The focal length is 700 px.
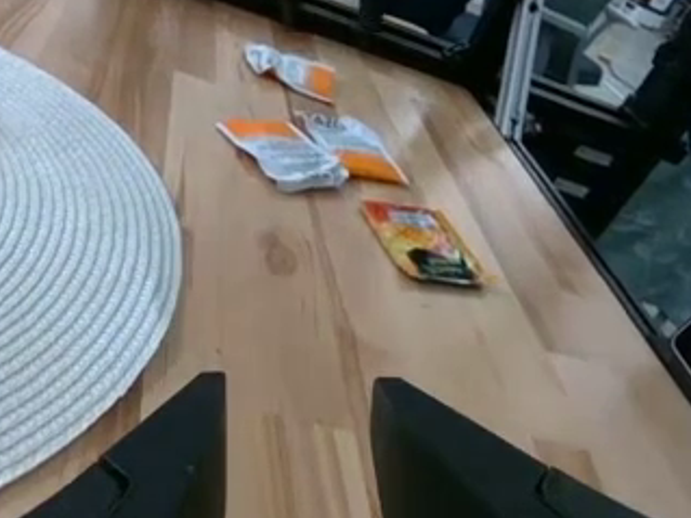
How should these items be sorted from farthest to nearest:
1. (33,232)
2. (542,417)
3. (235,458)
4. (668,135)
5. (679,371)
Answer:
(668,135), (679,371), (542,417), (33,232), (235,458)

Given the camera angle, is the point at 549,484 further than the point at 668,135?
No

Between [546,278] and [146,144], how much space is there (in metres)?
0.27

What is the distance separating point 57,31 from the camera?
477 mm

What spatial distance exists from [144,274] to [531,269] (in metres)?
0.28

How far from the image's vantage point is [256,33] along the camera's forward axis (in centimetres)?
65.1

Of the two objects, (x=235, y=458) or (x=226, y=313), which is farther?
(x=226, y=313)

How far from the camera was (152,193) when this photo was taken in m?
0.36

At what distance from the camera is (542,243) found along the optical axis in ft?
1.75

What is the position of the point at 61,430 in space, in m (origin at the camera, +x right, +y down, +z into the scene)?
(-0.095, 0.058, 0.223)

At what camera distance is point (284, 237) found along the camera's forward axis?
384mm

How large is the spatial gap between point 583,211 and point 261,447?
29.05 inches

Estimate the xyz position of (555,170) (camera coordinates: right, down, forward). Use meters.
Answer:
(0.244, -0.104, 0.878)

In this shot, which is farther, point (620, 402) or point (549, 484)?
point (620, 402)

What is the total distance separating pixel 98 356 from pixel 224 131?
0.23 meters

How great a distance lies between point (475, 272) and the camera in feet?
1.45

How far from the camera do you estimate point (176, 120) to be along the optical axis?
1.455 ft

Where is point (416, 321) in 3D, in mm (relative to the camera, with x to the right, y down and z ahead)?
(36, 33, 375)

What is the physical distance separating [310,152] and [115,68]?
146 mm

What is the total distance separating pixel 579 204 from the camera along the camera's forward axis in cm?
90.7

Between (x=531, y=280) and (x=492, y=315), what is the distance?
0.238 feet

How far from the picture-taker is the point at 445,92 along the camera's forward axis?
29.54 inches

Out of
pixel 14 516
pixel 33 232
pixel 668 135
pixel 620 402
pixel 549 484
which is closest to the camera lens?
pixel 549 484
